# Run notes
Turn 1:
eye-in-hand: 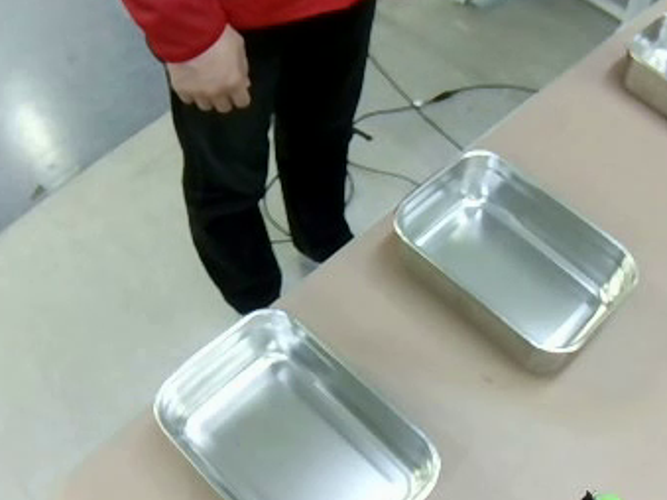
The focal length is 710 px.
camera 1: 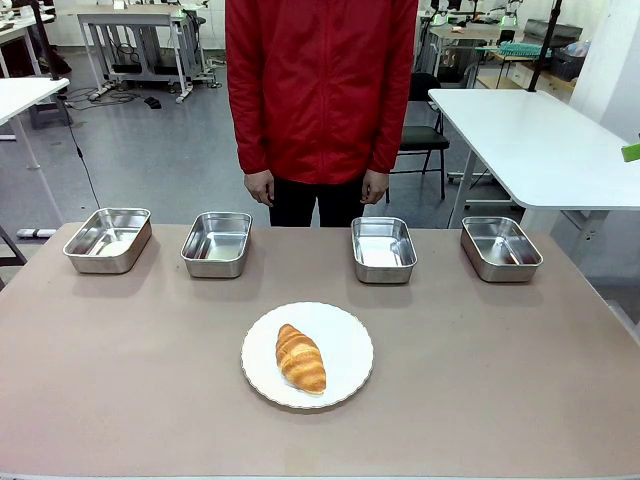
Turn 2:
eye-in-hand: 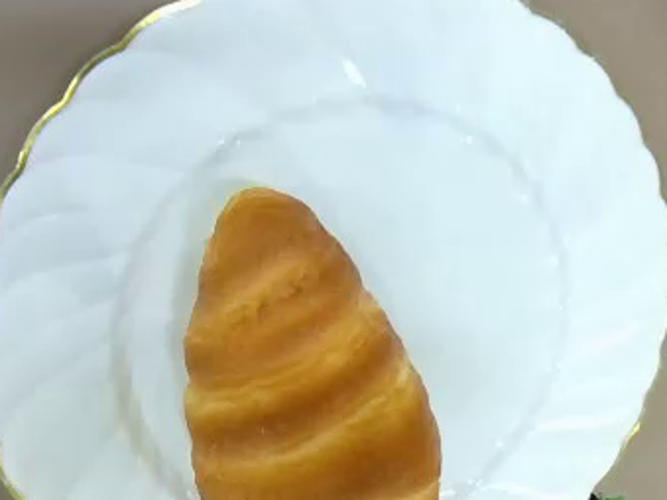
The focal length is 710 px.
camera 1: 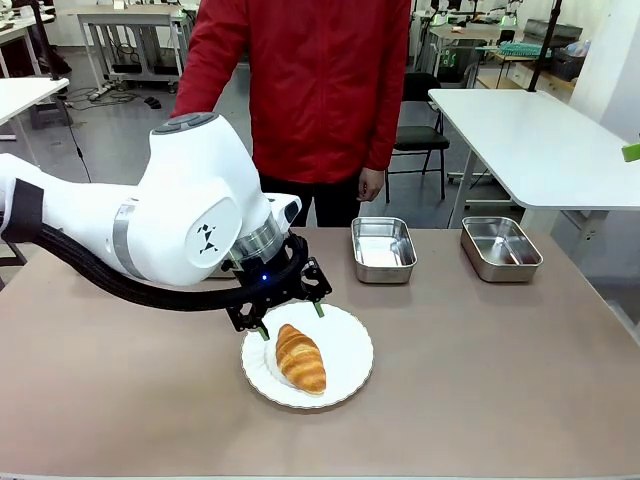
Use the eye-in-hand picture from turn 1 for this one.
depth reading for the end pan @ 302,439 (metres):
0.5
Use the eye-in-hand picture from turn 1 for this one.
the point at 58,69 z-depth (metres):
2.1
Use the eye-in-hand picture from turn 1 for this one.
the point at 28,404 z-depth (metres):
1.5
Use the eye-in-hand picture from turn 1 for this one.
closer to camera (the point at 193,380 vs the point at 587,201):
point at 193,380
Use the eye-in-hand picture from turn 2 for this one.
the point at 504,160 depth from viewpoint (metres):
0.2
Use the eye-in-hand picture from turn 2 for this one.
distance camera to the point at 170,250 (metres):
0.2
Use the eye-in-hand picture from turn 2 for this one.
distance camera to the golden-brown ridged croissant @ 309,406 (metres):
0.2
